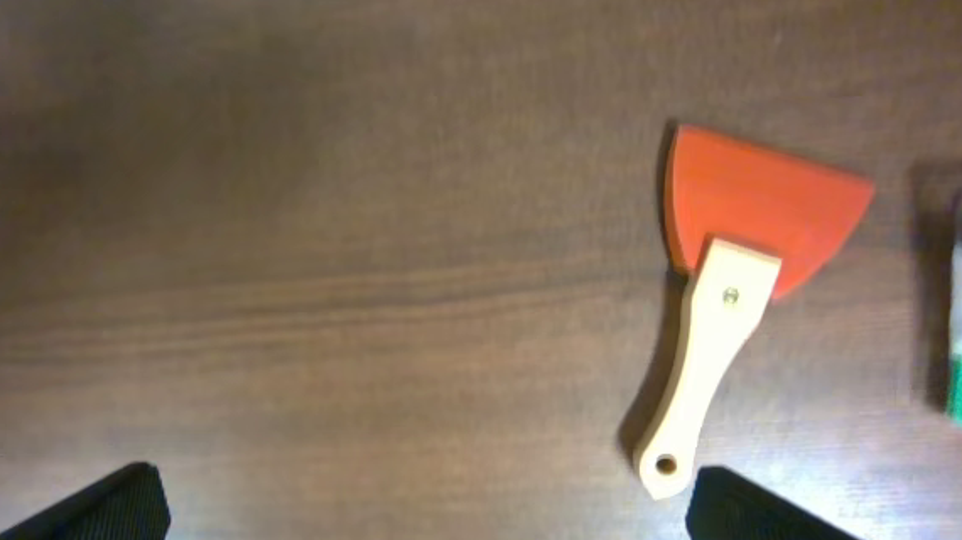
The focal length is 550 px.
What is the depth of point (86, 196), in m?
0.338
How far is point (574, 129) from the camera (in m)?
0.295
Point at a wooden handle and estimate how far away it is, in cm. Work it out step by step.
Pixel: (728, 291)
Endpoints: (645, 487), (747, 248)
Span in pixels = sqrt((747 - 645)**2 + (487 - 248)**2) = 260 px
Actual span ~ 12.9 cm
Depth = focal length * actual span / span in pixels = 550 * 12.9 / 260 = 27.3 cm
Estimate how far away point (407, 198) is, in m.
0.308
